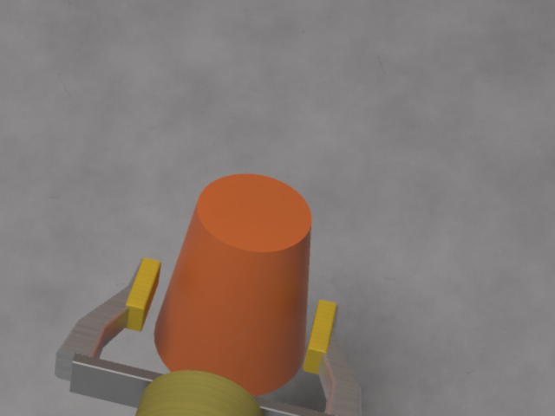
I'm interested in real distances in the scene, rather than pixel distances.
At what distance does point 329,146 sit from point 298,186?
3.9 centimetres

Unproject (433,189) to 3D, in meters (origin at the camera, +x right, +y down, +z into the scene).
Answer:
(0.110, -0.013, 1.009)

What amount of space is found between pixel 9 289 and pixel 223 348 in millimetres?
332

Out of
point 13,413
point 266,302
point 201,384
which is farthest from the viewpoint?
point 13,413

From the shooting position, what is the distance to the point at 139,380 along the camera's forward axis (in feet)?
2.112

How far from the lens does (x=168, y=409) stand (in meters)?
0.612

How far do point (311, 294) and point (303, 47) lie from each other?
0.199 m

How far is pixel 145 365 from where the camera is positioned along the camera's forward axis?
0.961 metres

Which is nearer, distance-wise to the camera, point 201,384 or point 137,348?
point 201,384

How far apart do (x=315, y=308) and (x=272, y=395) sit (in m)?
0.068

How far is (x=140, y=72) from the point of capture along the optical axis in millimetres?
1060

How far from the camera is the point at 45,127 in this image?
104.3 centimetres

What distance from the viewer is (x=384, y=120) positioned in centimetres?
103.4

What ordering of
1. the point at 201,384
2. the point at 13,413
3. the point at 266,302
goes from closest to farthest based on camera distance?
the point at 201,384 → the point at 266,302 → the point at 13,413

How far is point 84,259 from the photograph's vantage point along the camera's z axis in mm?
996

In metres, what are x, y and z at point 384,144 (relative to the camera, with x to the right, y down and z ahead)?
(0.077, -0.046, 1.026)

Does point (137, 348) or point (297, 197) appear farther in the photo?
point (137, 348)

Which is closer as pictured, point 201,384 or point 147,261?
point 201,384

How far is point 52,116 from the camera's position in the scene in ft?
3.434

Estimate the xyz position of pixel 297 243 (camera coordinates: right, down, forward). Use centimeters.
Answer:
(1.0, 1.7, 67.4)

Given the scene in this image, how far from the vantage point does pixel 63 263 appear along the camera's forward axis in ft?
3.266

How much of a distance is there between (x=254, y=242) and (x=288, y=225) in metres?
0.021

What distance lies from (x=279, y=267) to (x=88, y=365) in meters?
0.101
